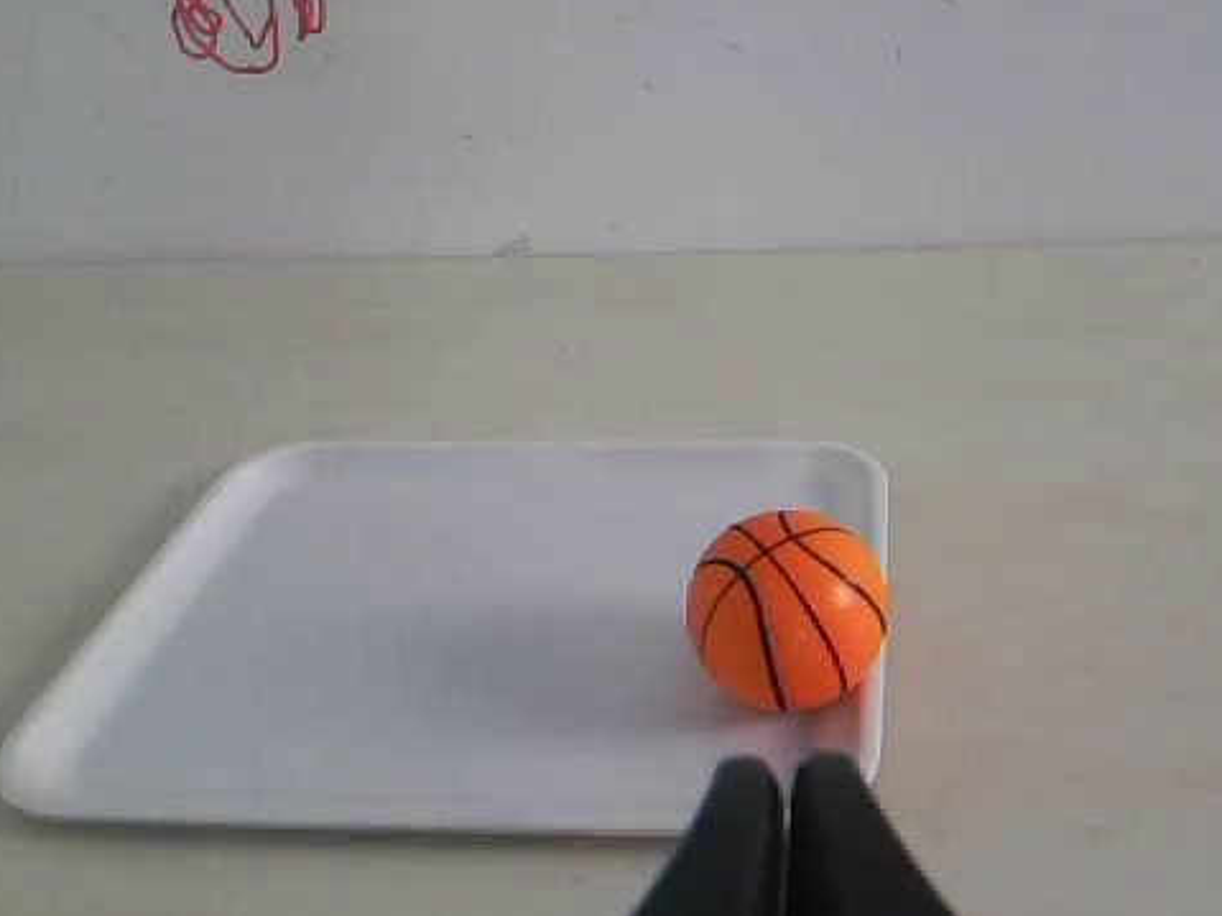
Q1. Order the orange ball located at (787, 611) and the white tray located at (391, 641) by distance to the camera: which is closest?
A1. orange ball

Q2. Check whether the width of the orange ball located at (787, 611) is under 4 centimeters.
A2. no

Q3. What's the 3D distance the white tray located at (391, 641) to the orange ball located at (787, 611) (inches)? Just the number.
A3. 6.1

